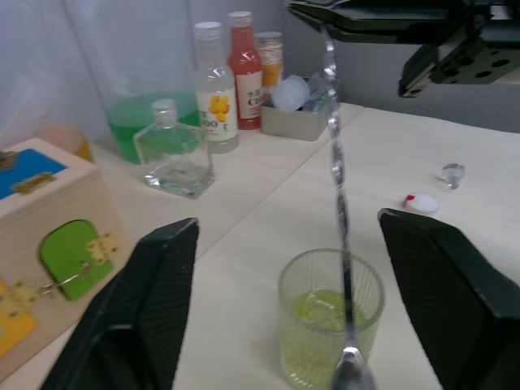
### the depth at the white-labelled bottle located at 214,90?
19.2 in

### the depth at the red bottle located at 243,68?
21.7 in

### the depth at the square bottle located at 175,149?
16.1 in

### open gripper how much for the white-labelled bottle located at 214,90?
2.3 in

